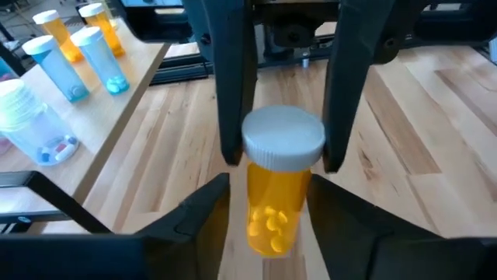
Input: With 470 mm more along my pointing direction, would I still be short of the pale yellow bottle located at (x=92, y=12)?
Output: no
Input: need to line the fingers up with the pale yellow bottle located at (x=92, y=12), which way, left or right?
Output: left
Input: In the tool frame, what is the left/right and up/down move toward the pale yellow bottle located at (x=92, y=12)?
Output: left by 199 mm / up by 99 mm
